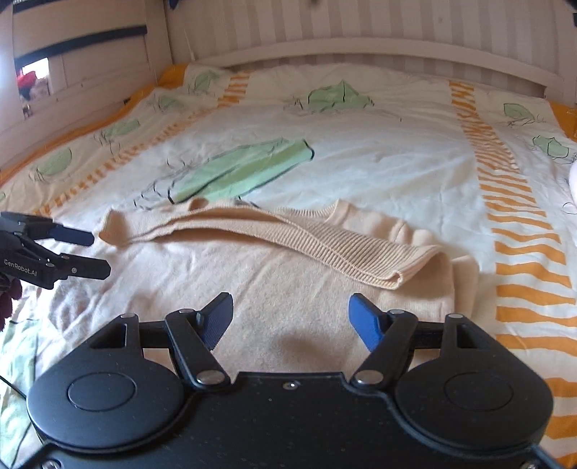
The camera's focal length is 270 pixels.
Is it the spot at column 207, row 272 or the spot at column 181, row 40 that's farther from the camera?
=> spot at column 181, row 40
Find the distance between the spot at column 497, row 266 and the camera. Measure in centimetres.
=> 18.7
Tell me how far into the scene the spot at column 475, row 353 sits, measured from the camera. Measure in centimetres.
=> 5.6
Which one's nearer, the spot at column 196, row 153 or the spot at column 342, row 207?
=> spot at column 342, row 207
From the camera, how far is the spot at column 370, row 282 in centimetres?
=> 17.8
